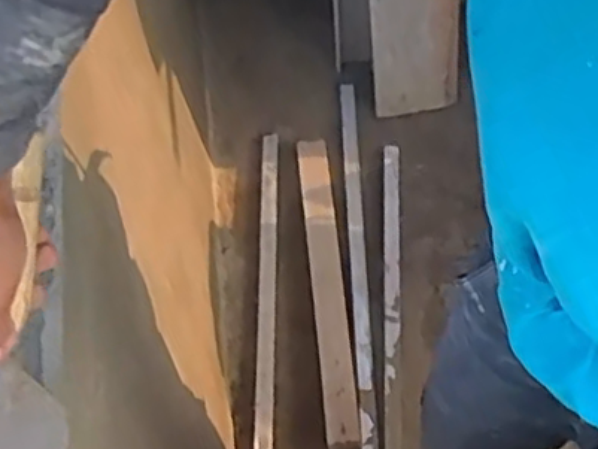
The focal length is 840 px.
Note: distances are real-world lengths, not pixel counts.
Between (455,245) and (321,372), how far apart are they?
341 millimetres

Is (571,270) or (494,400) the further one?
(494,400)

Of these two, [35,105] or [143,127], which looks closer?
[35,105]

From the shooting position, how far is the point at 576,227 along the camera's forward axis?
0.376 meters

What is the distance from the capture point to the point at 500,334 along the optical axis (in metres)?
0.614

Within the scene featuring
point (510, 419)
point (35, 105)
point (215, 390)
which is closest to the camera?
point (35, 105)

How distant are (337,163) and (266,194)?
0.493 ft

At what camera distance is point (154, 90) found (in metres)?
1.314

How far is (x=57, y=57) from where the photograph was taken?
0.432 meters

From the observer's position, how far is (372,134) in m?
1.637

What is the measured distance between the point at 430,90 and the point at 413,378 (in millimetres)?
567

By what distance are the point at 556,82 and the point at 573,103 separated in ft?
0.042

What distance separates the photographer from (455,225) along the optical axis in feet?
5.010

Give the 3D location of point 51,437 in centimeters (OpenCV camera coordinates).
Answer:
(-16.0, 13.8, 54.6)

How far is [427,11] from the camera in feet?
4.997

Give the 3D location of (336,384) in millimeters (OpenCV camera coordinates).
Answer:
(63, 270, 1403)

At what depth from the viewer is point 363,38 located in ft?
5.553

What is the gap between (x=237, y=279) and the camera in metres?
1.579

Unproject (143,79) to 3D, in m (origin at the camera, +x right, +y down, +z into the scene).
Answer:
(-0.233, -0.217, 1.296)

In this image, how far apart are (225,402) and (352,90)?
677 mm

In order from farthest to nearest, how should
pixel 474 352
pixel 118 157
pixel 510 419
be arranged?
pixel 118 157
pixel 510 419
pixel 474 352

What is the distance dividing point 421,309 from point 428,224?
17.3 cm

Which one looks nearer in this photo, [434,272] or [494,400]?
[494,400]
